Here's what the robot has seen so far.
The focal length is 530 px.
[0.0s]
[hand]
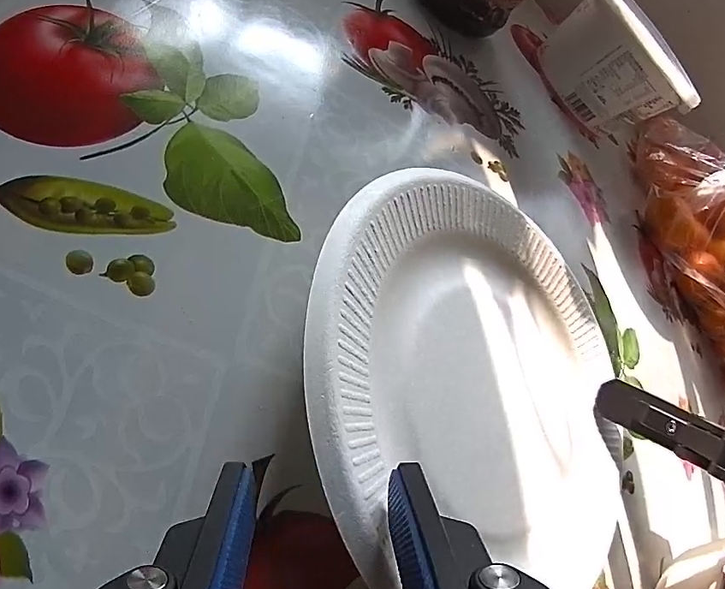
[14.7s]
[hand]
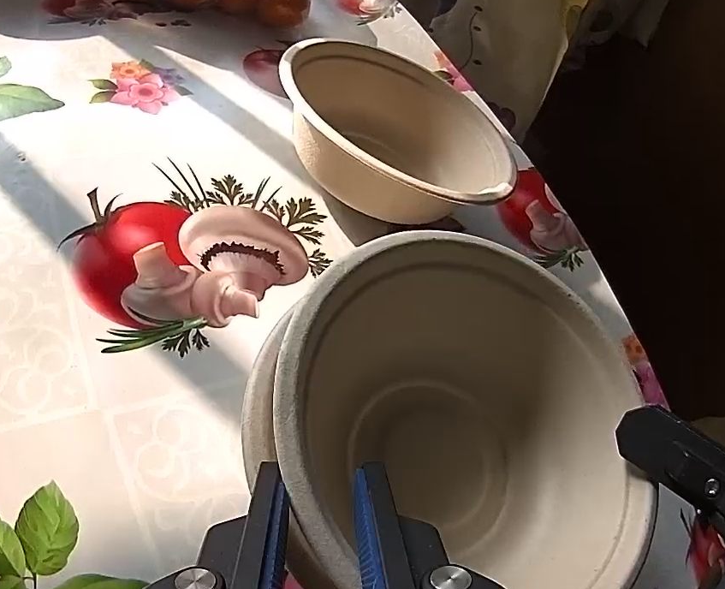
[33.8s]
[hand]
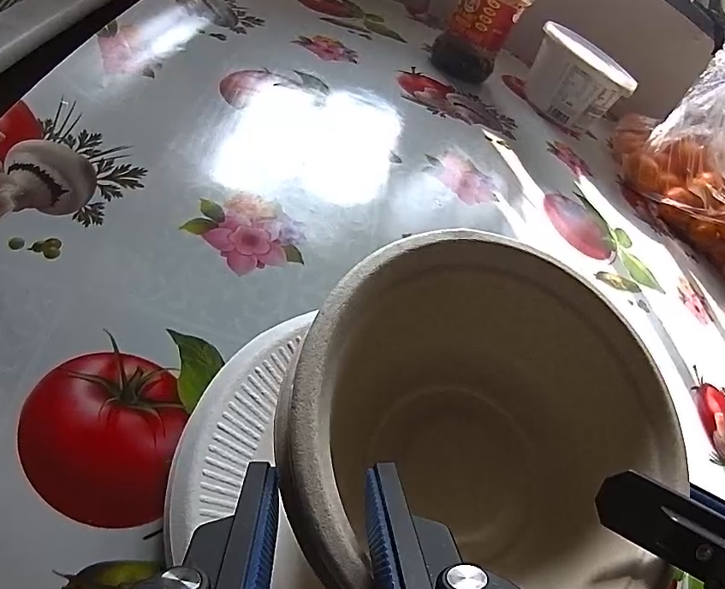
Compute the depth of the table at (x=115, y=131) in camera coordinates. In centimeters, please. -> approximately 26.1 cm
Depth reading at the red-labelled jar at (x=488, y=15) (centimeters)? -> approximately 44.1 cm
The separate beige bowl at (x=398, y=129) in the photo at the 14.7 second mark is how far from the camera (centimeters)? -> approximately 30.6 cm
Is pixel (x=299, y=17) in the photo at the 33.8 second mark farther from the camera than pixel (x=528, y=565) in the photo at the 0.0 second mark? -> yep
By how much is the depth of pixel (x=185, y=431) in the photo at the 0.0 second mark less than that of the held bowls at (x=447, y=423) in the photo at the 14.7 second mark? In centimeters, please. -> 5.8 cm
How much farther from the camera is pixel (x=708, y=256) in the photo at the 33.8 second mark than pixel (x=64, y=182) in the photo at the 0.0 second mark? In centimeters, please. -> 36.0 cm
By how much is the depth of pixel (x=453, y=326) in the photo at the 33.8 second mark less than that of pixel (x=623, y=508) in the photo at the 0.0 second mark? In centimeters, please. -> 5.0 cm
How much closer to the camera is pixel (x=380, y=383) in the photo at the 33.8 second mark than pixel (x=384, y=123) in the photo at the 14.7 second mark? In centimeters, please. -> 13.6 cm
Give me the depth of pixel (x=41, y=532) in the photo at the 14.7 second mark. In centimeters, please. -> approximately 12.8 cm
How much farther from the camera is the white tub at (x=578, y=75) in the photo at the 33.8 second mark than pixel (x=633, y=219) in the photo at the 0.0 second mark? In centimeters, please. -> 12.1 cm
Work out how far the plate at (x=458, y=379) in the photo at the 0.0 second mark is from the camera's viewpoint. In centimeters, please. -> approximately 17.5 cm
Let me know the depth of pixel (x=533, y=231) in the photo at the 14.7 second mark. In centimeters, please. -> approximately 33.1 cm
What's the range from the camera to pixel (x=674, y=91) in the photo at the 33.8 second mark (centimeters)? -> approximately 65.9 cm
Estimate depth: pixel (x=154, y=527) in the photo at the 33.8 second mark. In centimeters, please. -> approximately 15.0 cm
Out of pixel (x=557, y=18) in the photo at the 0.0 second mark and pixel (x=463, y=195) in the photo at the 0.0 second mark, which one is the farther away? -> pixel (x=557, y=18) in the photo at the 0.0 second mark
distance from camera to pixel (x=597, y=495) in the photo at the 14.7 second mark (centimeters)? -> approximately 15.7 cm
